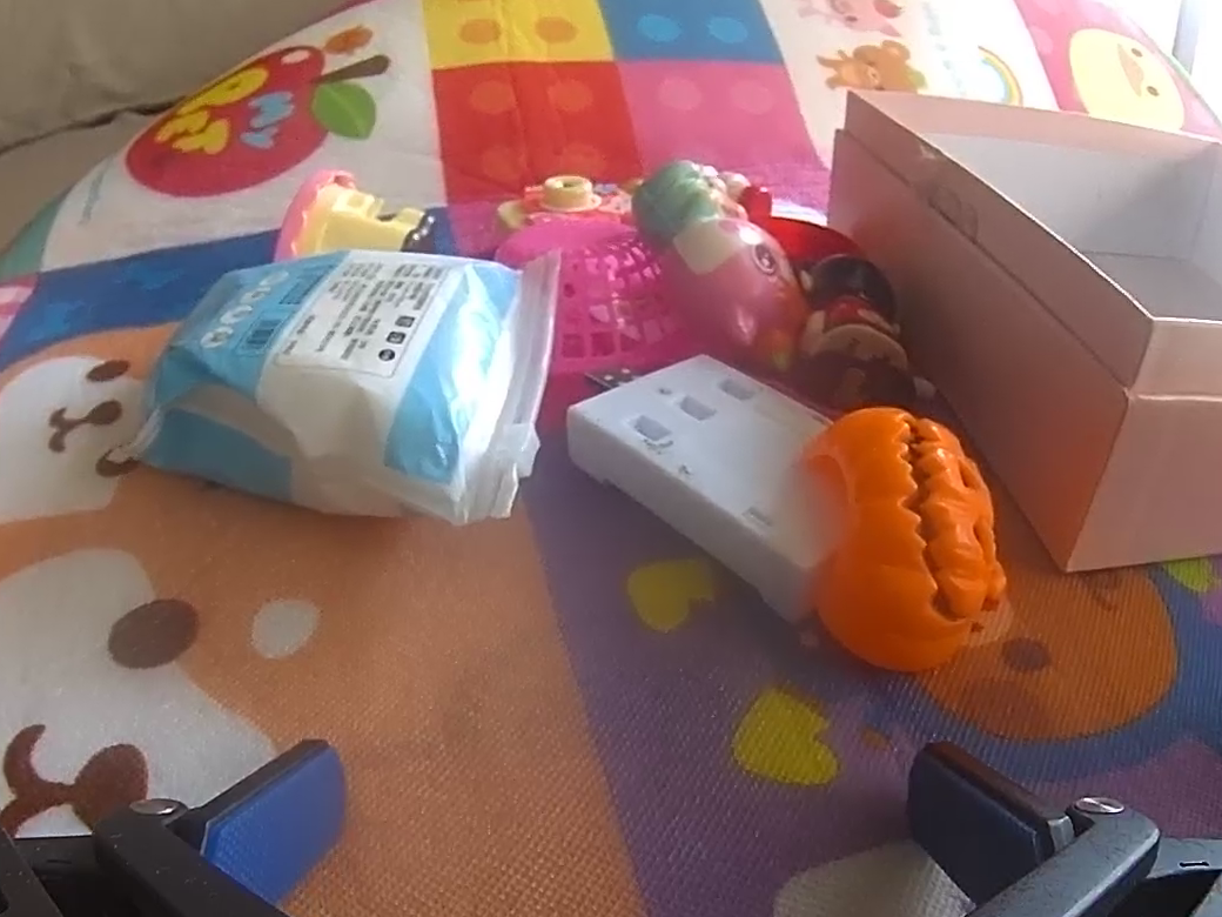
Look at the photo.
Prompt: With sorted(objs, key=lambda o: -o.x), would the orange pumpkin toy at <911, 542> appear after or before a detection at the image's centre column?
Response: before

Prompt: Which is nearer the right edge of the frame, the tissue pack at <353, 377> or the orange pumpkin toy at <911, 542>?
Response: the orange pumpkin toy

